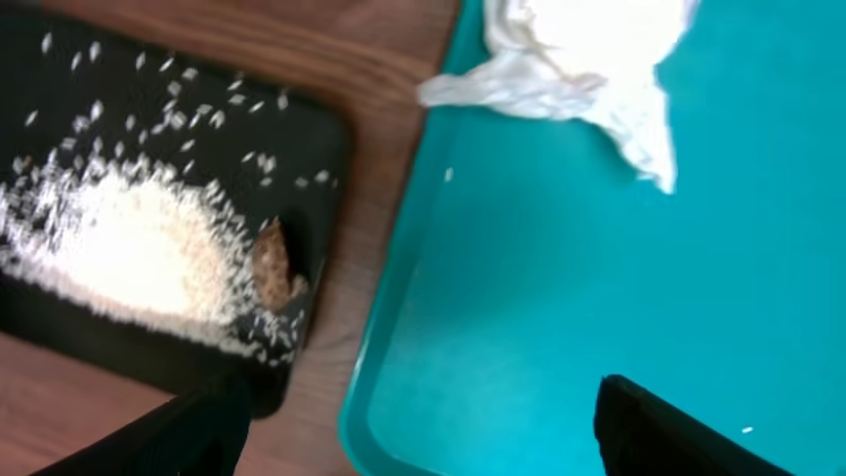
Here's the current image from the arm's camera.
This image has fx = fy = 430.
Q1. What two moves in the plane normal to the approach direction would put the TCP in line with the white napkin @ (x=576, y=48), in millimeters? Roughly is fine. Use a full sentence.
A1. For a straight-on approach to the white napkin @ (x=576, y=48), shift the end effector 63 mm right and 65 mm up.

